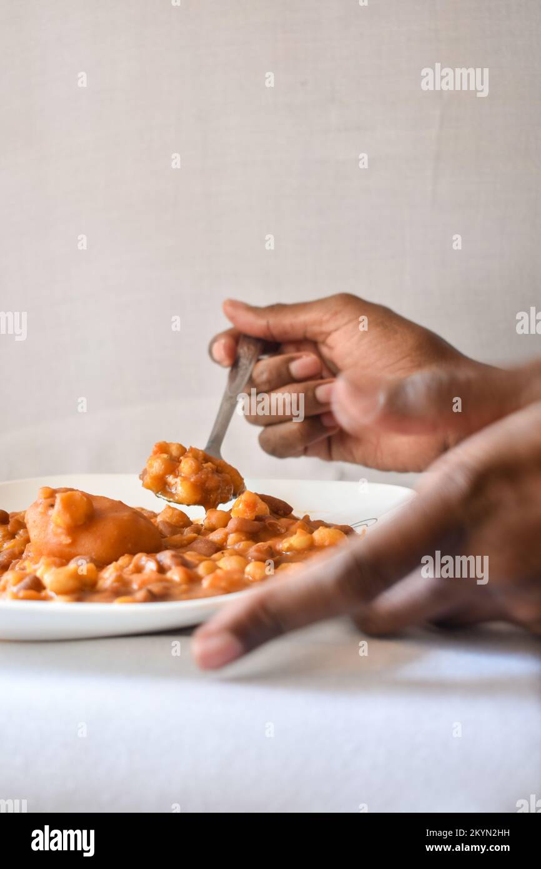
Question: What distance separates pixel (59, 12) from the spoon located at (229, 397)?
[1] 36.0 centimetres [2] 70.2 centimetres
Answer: 1

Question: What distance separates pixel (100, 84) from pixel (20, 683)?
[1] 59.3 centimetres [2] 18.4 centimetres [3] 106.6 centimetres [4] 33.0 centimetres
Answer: 1

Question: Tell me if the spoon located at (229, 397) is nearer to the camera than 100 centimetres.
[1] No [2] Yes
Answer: 2

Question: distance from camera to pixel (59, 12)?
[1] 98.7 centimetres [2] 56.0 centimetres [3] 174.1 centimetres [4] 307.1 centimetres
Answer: 1

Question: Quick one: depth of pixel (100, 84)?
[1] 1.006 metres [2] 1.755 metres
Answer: 1

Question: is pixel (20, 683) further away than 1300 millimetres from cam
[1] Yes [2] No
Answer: 2

